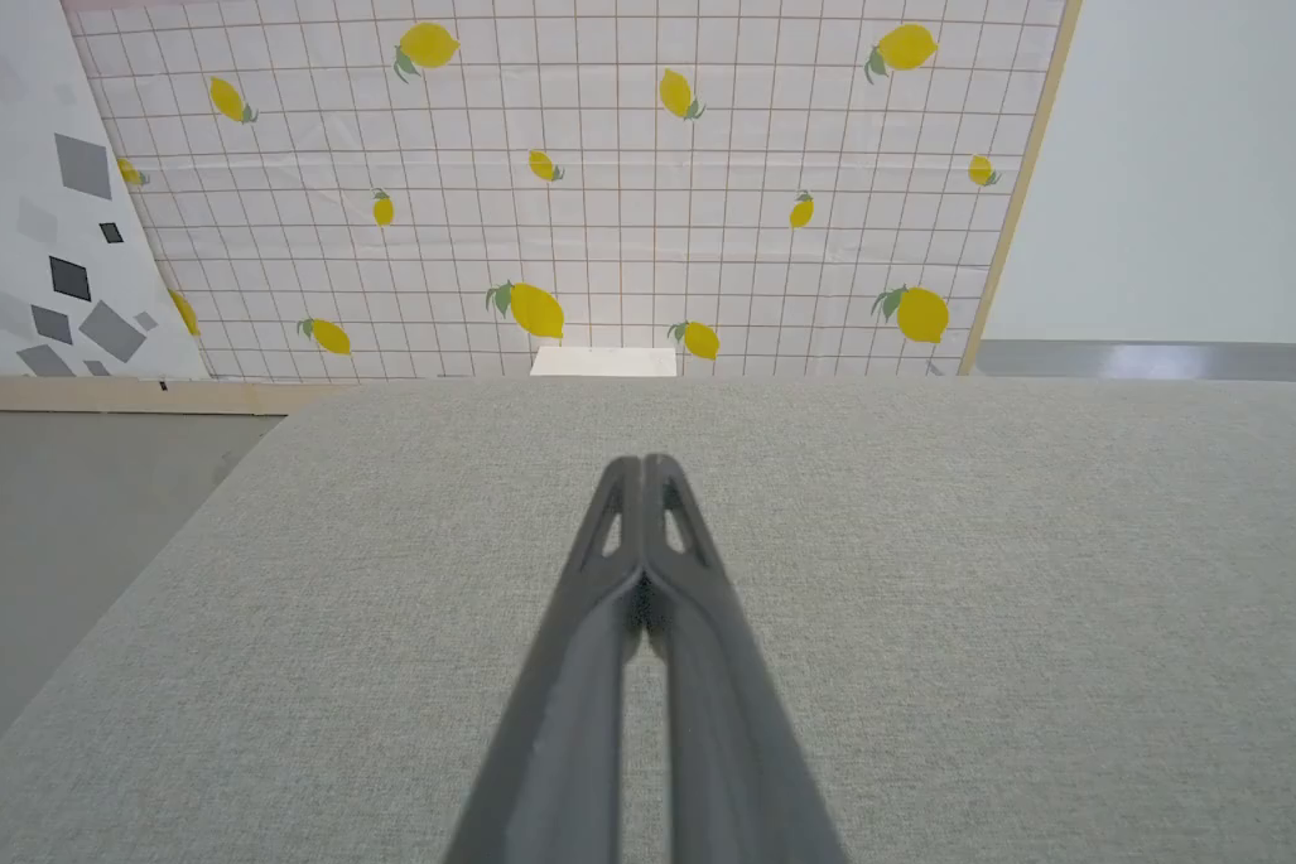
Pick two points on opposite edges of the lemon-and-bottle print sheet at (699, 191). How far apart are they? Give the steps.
Real size ≈ 124.8 cm
Endpoints: (131, 191), (1015, 191)
Size in the image = 1015 − 131 = 884 px
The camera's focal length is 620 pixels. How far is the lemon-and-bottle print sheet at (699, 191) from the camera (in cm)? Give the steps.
Distance = focal length × real size / size in the image = 620 × 124.8 / 884 = 87.5 cm
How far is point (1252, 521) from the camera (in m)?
0.304
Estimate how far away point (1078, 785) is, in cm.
20.3
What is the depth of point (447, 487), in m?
0.355
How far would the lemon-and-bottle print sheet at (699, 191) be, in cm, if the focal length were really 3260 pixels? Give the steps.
Distance = focal length × real size / size in the image = 3260 × 124.8 / 884 = 460.2 cm
